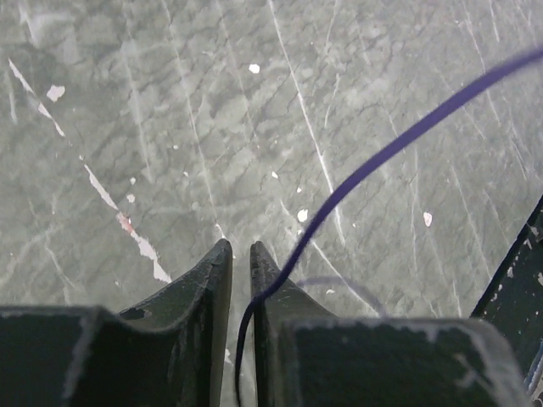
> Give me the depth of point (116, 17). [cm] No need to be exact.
19 cm.
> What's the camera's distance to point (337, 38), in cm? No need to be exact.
Estimated at 27 cm.
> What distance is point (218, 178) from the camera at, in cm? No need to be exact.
Estimated at 20 cm.
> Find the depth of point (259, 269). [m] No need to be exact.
Somewhere near 0.11 m.
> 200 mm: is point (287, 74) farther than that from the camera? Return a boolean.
true
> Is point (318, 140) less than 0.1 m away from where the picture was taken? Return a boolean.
false
